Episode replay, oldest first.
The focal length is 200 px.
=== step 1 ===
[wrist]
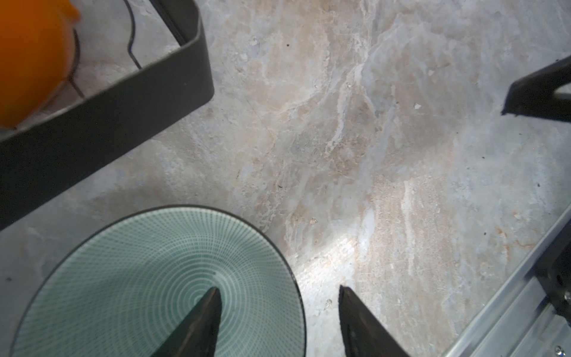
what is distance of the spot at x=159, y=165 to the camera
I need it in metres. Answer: 0.138 m
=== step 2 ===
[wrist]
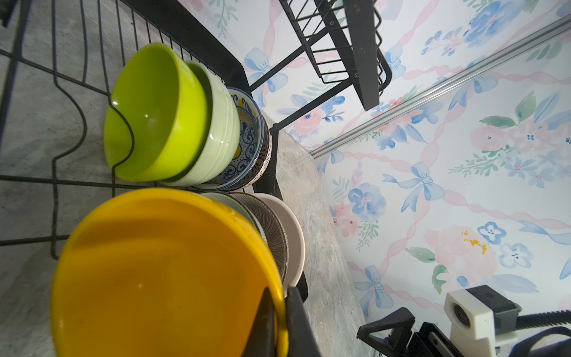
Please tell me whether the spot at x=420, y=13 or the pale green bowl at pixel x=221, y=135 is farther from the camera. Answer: the spot at x=420, y=13
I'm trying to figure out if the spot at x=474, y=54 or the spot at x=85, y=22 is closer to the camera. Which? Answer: the spot at x=85, y=22
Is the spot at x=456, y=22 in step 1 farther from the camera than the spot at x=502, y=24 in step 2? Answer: no
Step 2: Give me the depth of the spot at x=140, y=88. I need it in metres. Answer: 0.184 m
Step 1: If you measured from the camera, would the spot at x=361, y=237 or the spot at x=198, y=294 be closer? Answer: the spot at x=198, y=294
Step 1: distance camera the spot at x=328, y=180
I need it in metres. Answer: 0.163 m
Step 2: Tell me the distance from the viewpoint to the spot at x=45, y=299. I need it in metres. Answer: 0.127 m
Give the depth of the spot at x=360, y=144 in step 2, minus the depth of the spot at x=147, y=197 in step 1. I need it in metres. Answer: 0.718 m
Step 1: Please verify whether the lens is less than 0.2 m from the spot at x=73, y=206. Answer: yes
